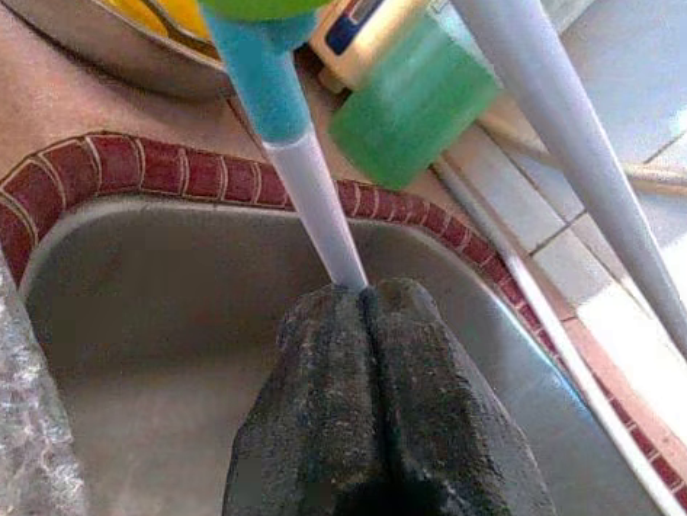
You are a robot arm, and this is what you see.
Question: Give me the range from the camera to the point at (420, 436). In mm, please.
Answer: The point at (420, 436) sits about 62 mm away.

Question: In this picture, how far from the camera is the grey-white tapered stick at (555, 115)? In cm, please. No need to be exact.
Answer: Maybe 7 cm.

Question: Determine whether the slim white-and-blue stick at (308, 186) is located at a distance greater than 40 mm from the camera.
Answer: Yes

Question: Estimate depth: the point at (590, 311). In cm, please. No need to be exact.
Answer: That's 44 cm.

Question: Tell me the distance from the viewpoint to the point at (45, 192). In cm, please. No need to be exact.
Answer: About 15 cm from the camera.

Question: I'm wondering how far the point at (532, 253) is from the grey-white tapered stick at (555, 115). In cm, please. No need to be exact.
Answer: About 41 cm.

